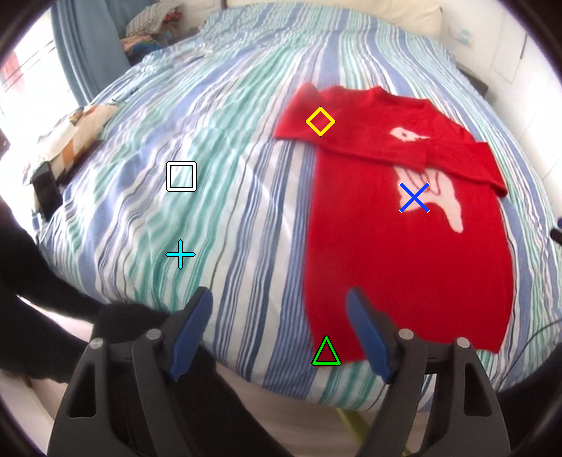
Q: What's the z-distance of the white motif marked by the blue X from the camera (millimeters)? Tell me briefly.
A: Somewhere near 221 millimeters.
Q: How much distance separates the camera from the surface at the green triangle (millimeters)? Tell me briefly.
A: Looks like 161 millimeters.
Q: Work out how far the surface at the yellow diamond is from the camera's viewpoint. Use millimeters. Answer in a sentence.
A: It's about 295 millimeters away.
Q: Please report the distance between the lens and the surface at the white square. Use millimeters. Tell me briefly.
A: 256 millimeters, roughly.
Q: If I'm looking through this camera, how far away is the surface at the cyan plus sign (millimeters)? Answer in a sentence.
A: The depth is 203 millimeters.
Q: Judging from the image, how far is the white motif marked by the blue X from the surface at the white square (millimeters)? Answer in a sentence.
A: That's roughly 294 millimeters.
